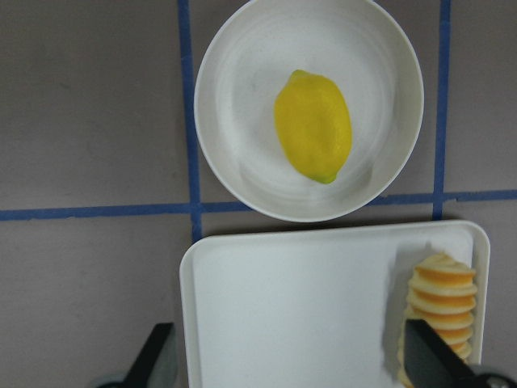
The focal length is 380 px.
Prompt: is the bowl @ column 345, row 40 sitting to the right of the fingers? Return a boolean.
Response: true

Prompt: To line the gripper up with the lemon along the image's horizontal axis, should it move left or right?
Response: right

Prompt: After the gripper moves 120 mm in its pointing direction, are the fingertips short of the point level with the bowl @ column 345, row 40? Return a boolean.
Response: true

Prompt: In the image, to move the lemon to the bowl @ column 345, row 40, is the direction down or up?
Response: up

